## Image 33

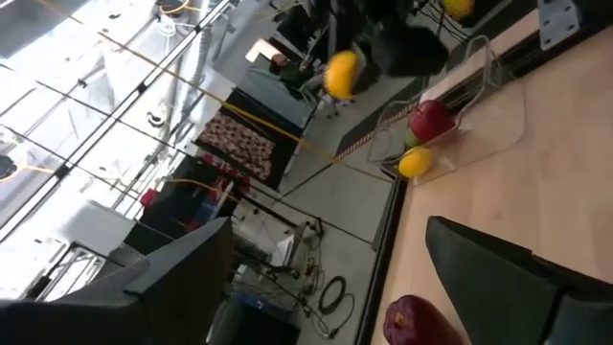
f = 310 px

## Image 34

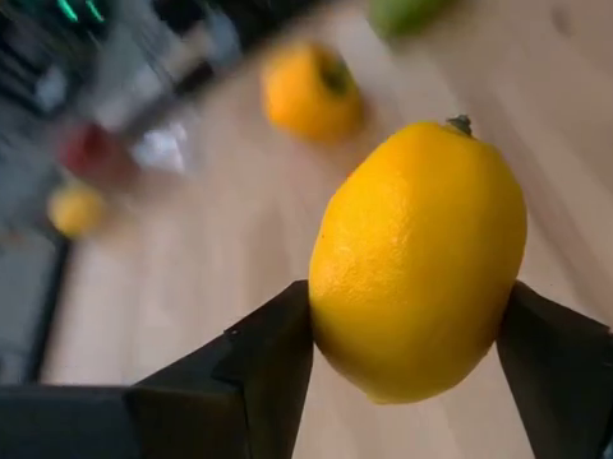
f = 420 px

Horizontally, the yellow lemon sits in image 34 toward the right.
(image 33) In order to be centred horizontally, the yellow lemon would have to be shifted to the left.
